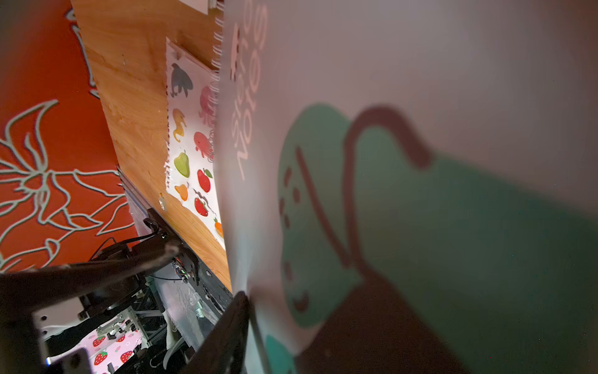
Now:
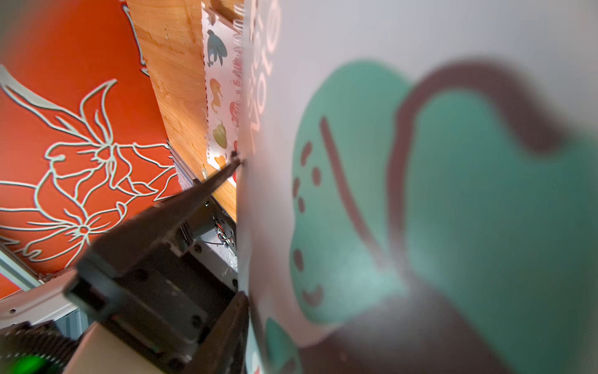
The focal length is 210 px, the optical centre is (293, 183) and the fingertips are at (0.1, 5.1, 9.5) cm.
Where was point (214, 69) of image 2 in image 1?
[177, 99]
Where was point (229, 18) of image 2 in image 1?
[195, 55]
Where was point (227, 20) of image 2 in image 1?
[194, 57]
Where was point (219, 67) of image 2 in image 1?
[184, 98]
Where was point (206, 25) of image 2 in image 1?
[171, 58]
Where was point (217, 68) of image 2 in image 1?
[181, 99]
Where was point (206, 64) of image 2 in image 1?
[170, 94]
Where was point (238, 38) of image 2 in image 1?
[216, 75]
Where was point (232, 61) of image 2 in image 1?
[198, 94]
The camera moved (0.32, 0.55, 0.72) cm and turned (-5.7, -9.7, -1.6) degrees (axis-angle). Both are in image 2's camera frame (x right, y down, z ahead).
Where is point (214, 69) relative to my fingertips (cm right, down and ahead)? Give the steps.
Same point in image 1: (177, 99)
Lens distortion: small
Without the rotation = (177, 99) rotated by (5.7, 9.7, 1.6) degrees = (218, 78)
Shift in y = 78 - 69 = 9 px, too small to triangulate
Depth by eye ≈ 22.6 cm
Right of the camera ≈ -8.6 cm
Down from the camera ≈ -11.5 cm
Offset = (right, down, depth) - fingertips = (-8.6, -11.5, 22.6) - (0.1, 5.1, 9.5) = (-8.7, -16.6, 13.1) cm
Between the fingers? no
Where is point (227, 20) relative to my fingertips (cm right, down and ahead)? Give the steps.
Same point in image 1: (194, 57)
Lens distortion: small, but non-square pixels can throw off triangulation
Depth by eye ≈ 18.7 cm
Right of the camera ≈ -5.9 cm
Down from the camera ≈ -13.6 cm
Offset = (right, down, depth) - fingertips = (-5.9, -13.6, 18.7) - (0.1, 5.1, 9.5) = (-6.0, -18.7, 9.2) cm
Between the fingers? no
